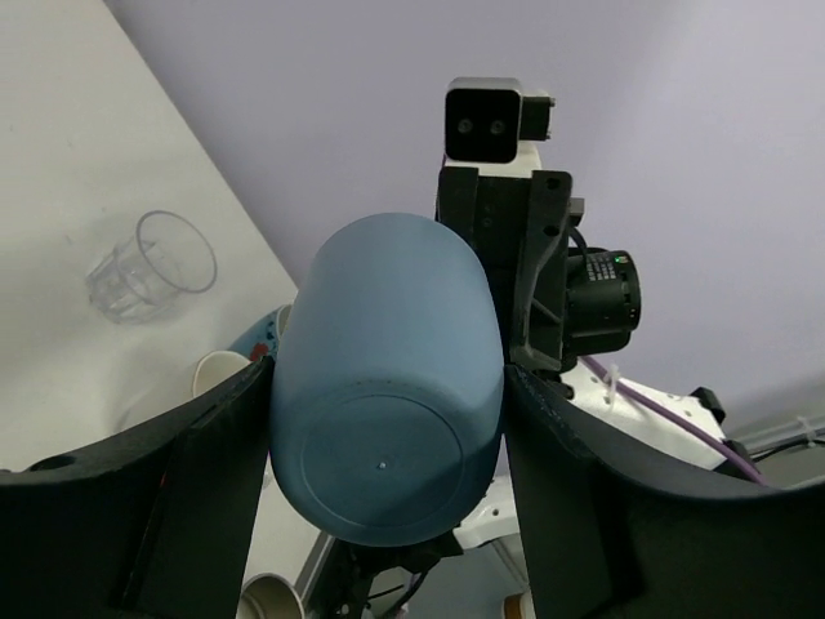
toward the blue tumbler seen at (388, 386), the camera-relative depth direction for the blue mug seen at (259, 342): closer
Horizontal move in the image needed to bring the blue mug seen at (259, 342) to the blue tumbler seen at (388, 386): right.
